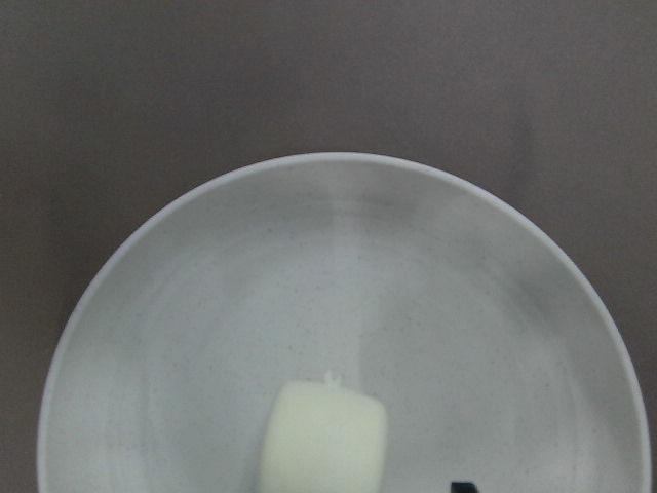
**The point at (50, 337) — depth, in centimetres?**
Roughly 19.1 centimetres

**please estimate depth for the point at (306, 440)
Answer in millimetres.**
Roughly 158 millimetres

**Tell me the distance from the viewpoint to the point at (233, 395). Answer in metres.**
Roughly 0.180 metres

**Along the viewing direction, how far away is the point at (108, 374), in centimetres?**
Roughly 17.0 centimetres

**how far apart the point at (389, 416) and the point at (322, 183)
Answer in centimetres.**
Roughly 9.0 centimetres

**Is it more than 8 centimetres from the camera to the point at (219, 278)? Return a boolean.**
True

